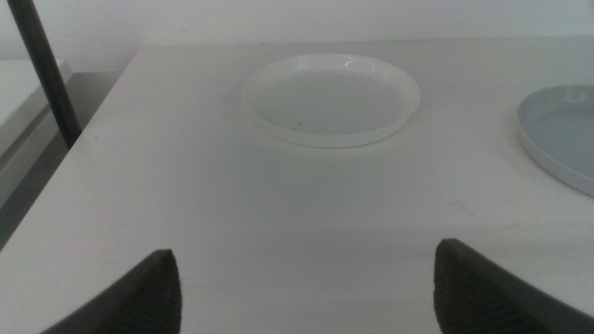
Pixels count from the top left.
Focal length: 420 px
Which way should the dark post @ x=42, y=69 slide to reach the nearer side edge of the photo, left or right? Answer: left
Moving sideways at a steady speed, the grey bowl @ x=561, y=130 would exit the picture quickest by heading which way, right or left? Answer: right
From the camera's view, which way should the gripper move to reach the dark post @ x=42, y=69: left or right? Answer: left
